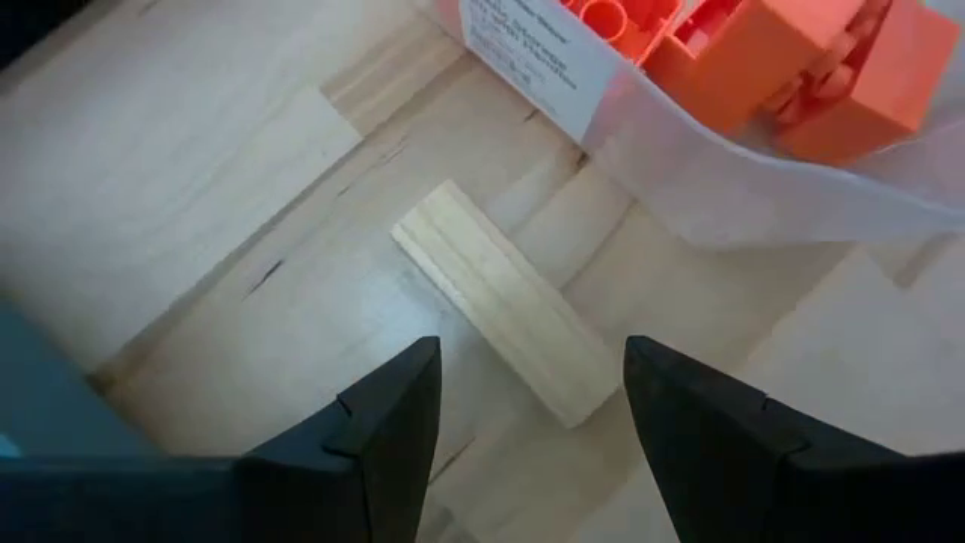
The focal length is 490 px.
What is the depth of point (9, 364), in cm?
11.7
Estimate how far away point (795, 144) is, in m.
0.14
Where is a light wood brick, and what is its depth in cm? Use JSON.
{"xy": [510, 320], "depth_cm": 13.6}
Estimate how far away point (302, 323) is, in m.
0.15
